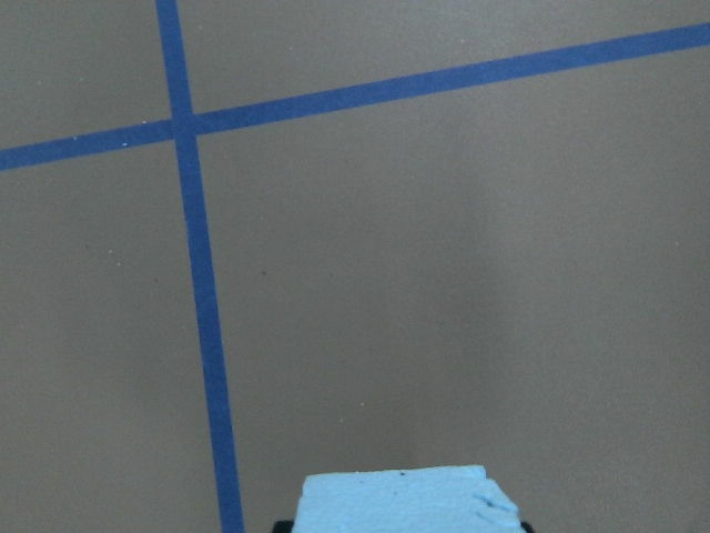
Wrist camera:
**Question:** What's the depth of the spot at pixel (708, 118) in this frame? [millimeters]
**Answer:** 220 mm

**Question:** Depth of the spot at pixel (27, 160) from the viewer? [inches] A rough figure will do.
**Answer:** 9 in

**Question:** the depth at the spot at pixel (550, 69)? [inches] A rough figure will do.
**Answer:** 9 in

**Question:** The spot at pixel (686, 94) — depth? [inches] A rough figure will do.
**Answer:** 9 in

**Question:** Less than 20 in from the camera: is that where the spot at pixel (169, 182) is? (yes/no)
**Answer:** yes

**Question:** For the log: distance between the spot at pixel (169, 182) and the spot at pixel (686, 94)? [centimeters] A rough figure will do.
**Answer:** 23 cm

